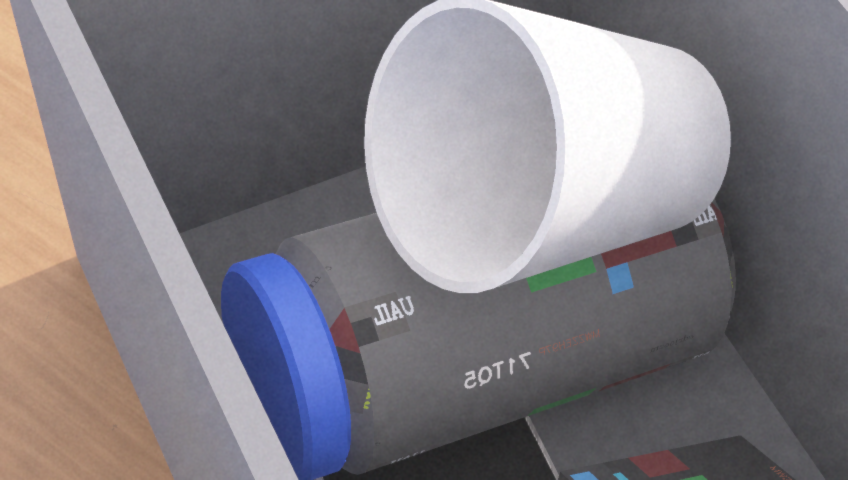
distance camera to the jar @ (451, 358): 47.5 cm.
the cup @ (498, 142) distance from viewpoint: 48.5 cm.
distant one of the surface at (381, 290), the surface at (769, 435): The surface at (769, 435).
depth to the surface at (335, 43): 54.8 cm.
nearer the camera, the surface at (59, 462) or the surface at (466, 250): The surface at (466, 250).
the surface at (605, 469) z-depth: 48.2 cm.
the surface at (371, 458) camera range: 48.0 cm.
